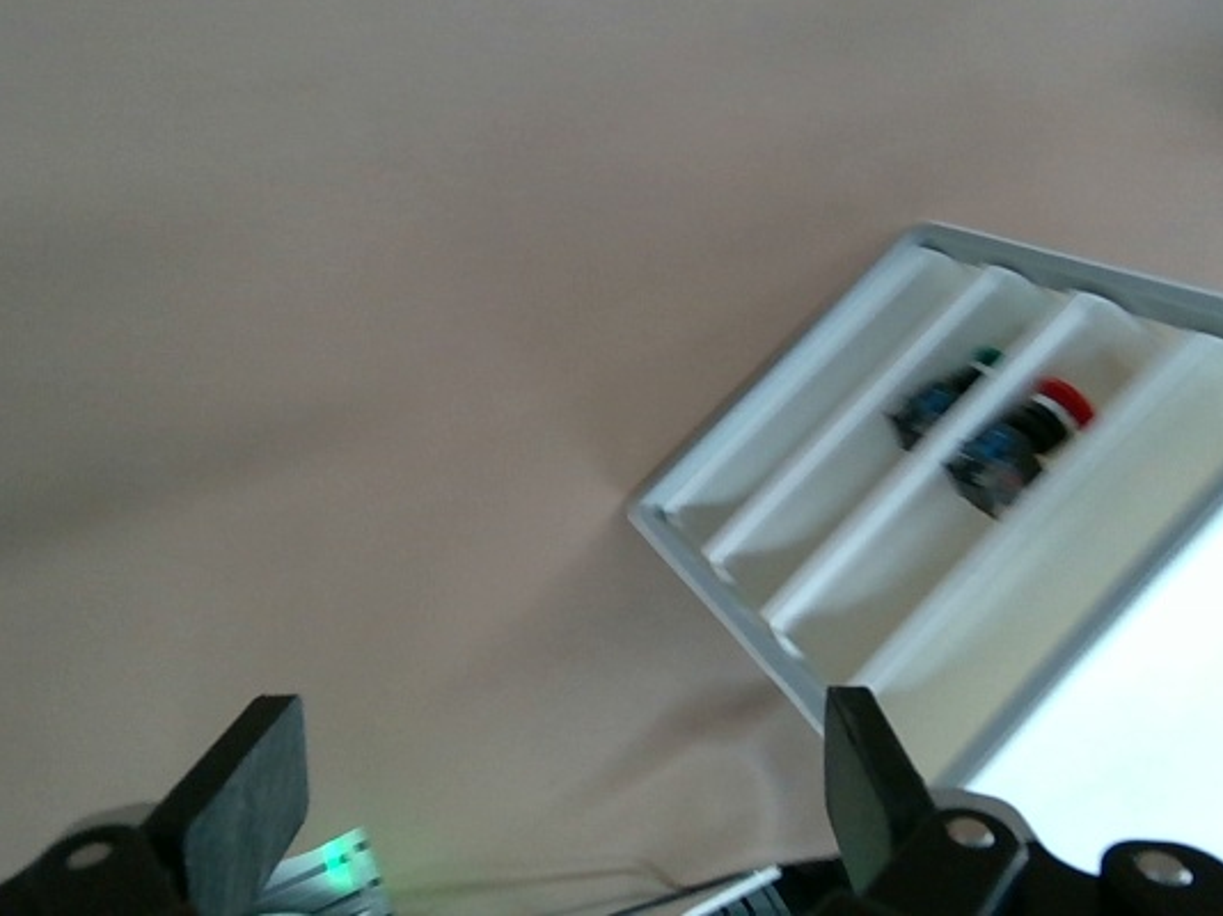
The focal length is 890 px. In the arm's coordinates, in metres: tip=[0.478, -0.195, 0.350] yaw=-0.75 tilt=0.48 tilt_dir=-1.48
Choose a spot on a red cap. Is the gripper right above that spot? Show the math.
Red cap: pixel (1059, 390)
Where the gripper would land: (359, 254)
Gap right in the picture ≈ 0.333 m
Gap up in the picture ≈ -0.074 m
Picture right, in the arm's axes = (cos(yaw), sin(yaw)) = (cos(-0.75), sin(-0.75)) = (0.732, -0.682)
Picture up, in the arm's axes = (-sin(yaw), cos(yaw)) = (0.682, 0.732)
Move = gap right * picture right + gap up * picture up = 0.333 * (0.732, -0.682) + (-0.074) * (0.682, 0.732) = (0.193, -0.281) m
New position = tip + move = (0.478, -0.195) + (0.193, -0.281) = (0.671, -0.476) m
Distance to move = sqrt(0.193^2 + (-0.281)^2) = 0.341 m
Lined up (within 0.02 m)? 0.341 >= 0.02, so no
